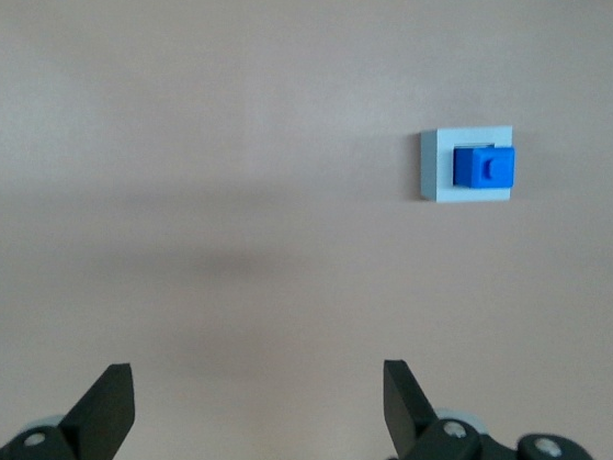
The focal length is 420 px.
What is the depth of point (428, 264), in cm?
62.3
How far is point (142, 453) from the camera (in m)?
0.69
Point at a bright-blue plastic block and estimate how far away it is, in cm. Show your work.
Position in the image: (483, 168)
Opposite edges: (454, 167), (513, 167)
Apparent size = 513 - 454 = 59 px
True size: about 6.5 cm
Distance from the camera = focal length * true size / apparent size = 420 * 6.5 / 59 = 46.3 cm
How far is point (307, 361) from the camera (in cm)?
65.4
